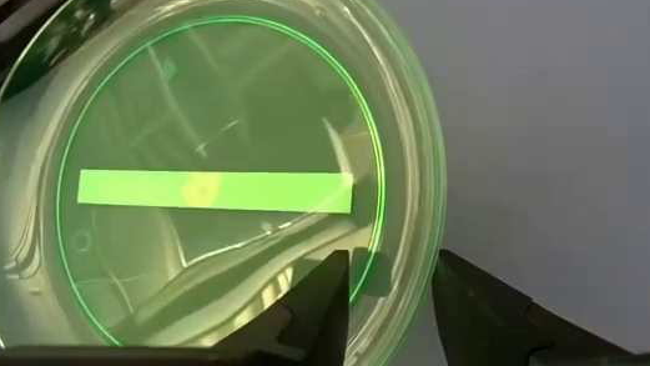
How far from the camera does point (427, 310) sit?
115mm

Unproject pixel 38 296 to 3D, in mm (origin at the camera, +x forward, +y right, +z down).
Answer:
(152, -104, 42)

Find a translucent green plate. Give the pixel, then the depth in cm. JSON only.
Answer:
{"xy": [212, 168], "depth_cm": 13.5}

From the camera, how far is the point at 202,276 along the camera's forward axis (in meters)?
0.132

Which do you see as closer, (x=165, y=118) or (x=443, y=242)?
(x=443, y=242)

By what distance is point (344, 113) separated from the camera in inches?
4.85

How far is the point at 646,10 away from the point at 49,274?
21.2cm

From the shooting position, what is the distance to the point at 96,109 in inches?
5.98

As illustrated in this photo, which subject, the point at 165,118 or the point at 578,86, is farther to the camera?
the point at 165,118

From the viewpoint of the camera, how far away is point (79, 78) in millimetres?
155

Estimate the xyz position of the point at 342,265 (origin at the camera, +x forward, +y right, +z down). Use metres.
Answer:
(0.092, 0.004, 0.019)

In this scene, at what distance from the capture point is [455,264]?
92 mm

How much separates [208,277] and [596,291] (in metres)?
0.115

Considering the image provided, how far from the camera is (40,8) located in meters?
0.162

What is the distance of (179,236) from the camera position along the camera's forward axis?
0.136 m

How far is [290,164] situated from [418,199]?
0.135 feet

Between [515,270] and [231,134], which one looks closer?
[515,270]

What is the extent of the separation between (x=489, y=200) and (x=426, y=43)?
0.054 m
